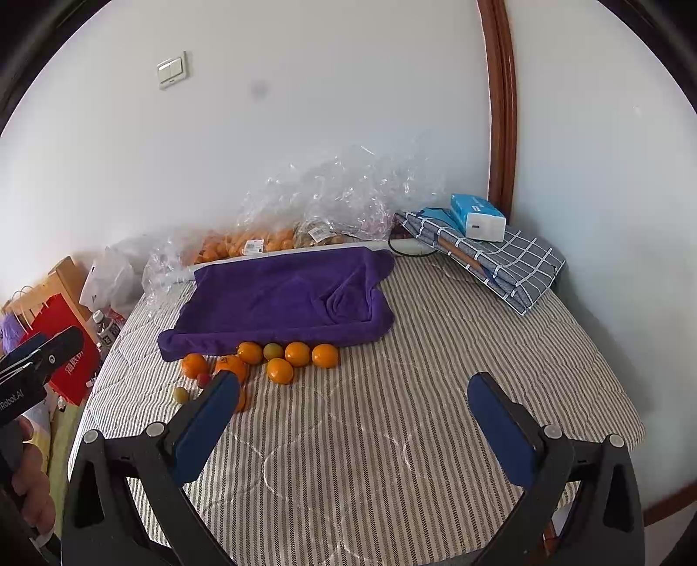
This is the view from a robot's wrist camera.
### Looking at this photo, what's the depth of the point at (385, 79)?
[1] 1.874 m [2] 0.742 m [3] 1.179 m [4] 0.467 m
4

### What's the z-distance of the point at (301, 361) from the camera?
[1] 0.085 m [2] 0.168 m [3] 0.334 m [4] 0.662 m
3

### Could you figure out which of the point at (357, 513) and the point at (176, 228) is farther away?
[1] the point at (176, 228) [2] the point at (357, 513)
1

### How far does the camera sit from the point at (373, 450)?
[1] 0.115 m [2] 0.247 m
2

